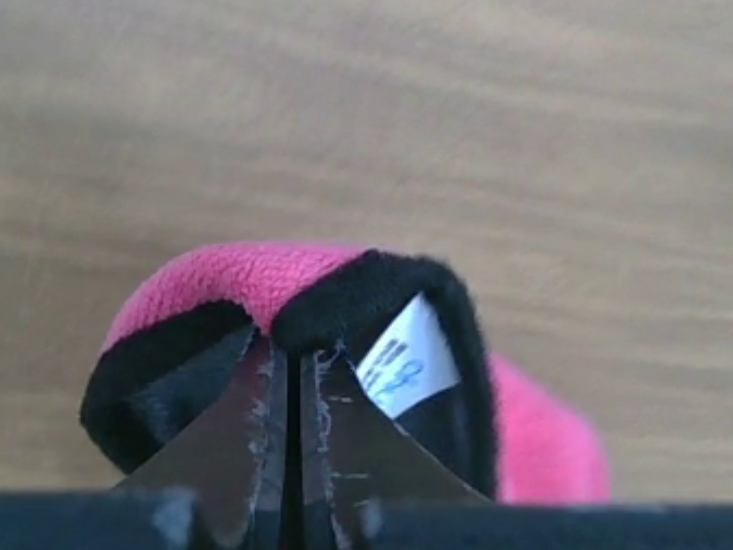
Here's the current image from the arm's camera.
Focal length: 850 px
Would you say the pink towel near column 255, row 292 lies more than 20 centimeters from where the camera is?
No.
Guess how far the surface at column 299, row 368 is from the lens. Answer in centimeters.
Around 12.3 centimeters.
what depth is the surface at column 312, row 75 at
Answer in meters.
Around 0.237 meters.
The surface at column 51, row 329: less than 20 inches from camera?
Yes.
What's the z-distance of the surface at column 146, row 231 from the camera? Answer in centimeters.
Around 21.5 centimeters.
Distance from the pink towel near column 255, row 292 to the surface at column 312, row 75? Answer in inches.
Around 4.6 inches.
